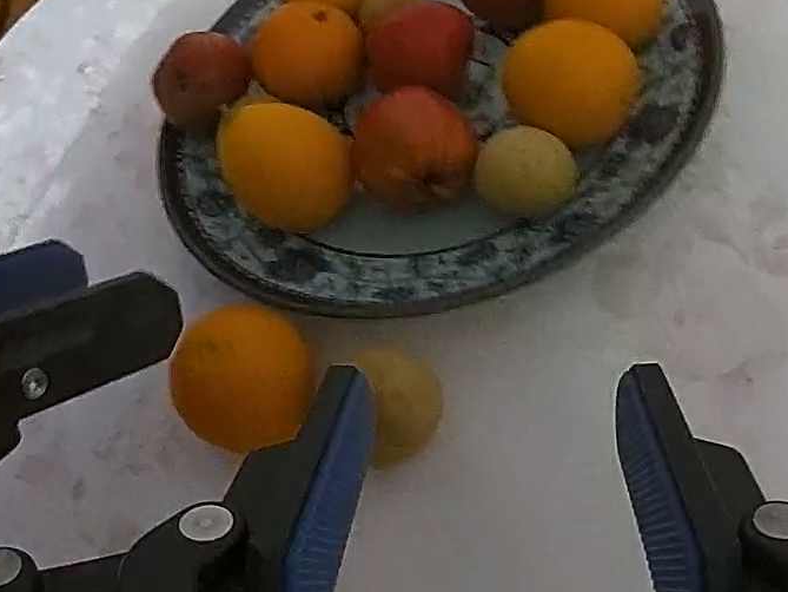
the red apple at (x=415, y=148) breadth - 0.031 m
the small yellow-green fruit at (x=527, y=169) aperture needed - 0.025 m
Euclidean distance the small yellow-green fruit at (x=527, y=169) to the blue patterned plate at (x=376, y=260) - 0.047 m
